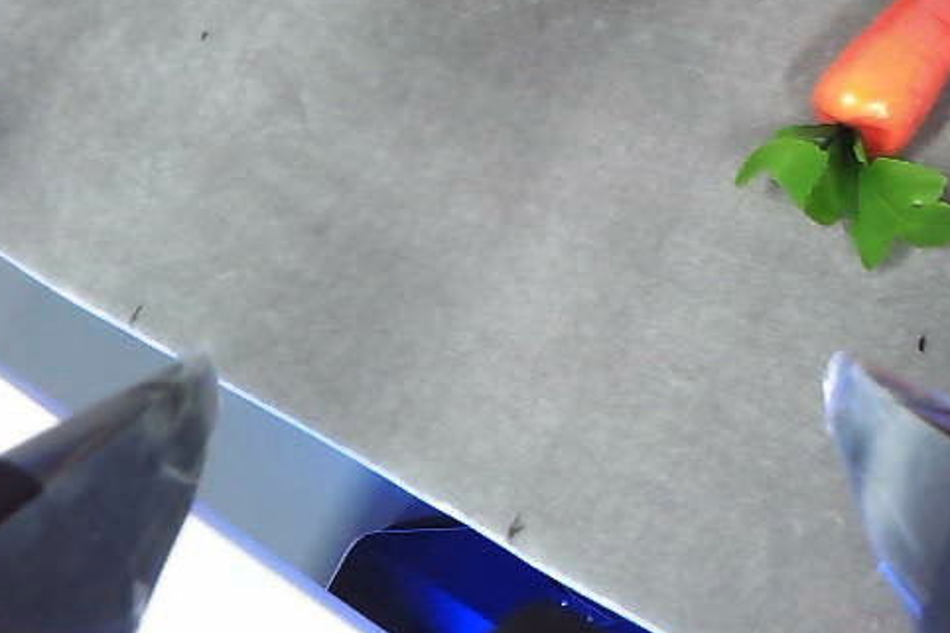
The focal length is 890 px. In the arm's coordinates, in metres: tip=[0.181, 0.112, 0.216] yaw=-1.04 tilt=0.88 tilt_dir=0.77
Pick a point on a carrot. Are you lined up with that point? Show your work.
Carrot: pixel (889, 75)
Where the gripper would land if lowered vertically: (692, 543)
Error right in the picture: about 0.089 m
Error up in the picture: about 0.154 m
Picture right, in the arm's axes = (cos(yaw), sin(yaw)) = (cos(-1.04), sin(-1.04)) = (0.506, -0.862)
Picture up, in the arm's axes = (-sin(yaw), cos(yaw)) = (0.862, 0.506)
Move = error right * picture right + error up * picture up = 0.089 * (0.506, -0.862) + 0.154 * (0.862, 0.506) = (0.178, 0.001) m
New position = tip + move = (0.181, 0.112) + (0.178, 0.001) = (0.359, 0.113) m
Length of the move = sqrt(0.178^2 + 0.001^2) = 0.178 m
Lined up (within 0.02 m)? 0.178 >= 0.02, so no
